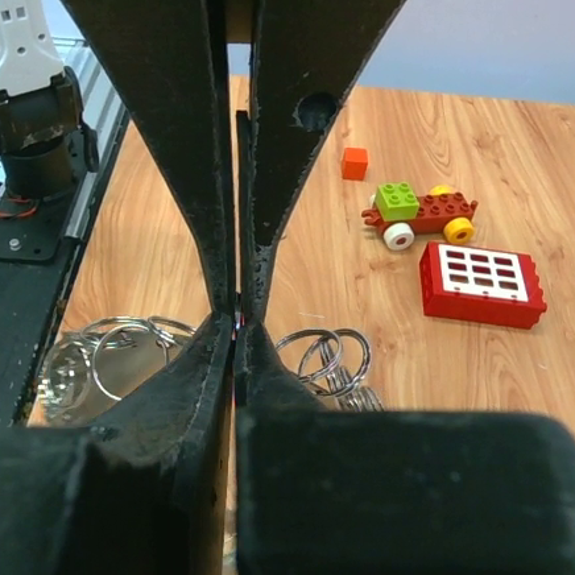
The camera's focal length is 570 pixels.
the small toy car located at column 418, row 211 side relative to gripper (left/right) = right
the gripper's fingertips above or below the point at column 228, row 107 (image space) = below
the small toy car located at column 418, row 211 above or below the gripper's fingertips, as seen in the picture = above
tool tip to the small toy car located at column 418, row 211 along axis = 30.8cm
